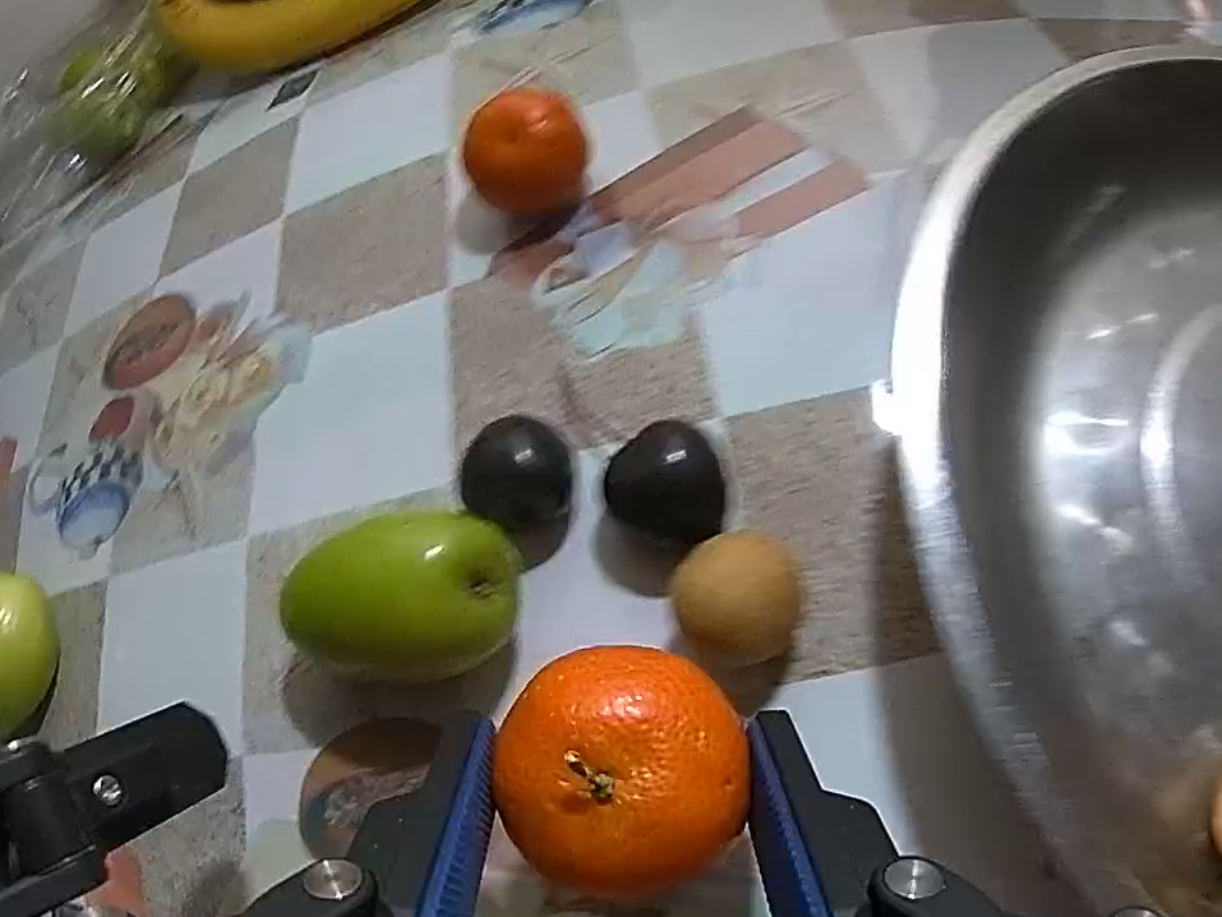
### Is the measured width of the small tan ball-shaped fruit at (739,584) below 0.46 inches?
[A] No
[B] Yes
[A] No

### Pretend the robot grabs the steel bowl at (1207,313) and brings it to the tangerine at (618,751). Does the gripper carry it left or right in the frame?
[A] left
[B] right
[A] left

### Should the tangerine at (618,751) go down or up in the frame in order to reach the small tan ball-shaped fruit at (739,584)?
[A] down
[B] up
[B] up

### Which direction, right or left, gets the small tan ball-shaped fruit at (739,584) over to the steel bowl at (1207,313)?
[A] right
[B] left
[A] right

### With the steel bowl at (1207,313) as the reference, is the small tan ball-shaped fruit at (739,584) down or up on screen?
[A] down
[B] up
[A] down

